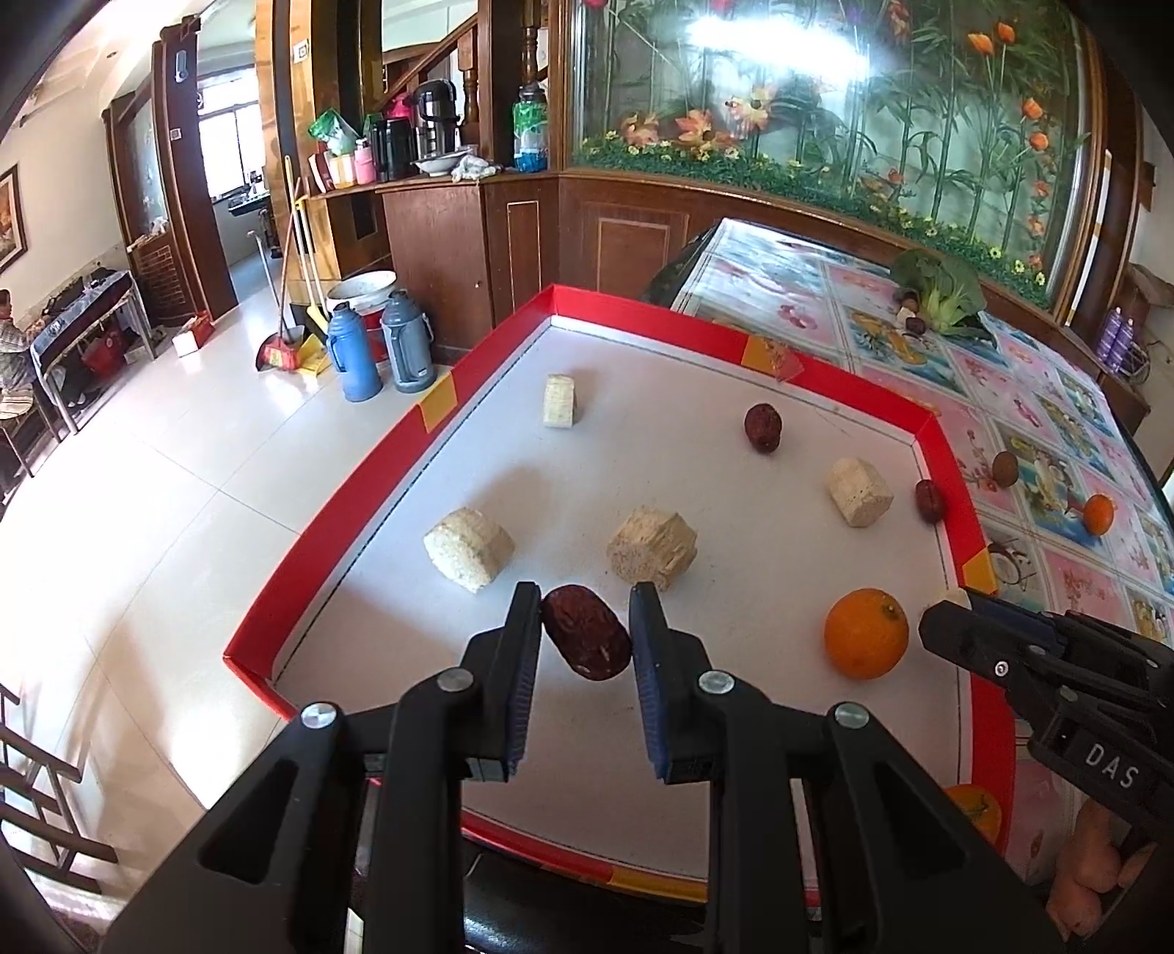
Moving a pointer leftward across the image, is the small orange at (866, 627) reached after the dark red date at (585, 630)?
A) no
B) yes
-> A
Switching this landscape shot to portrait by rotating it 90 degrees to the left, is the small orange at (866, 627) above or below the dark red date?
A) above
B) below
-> A
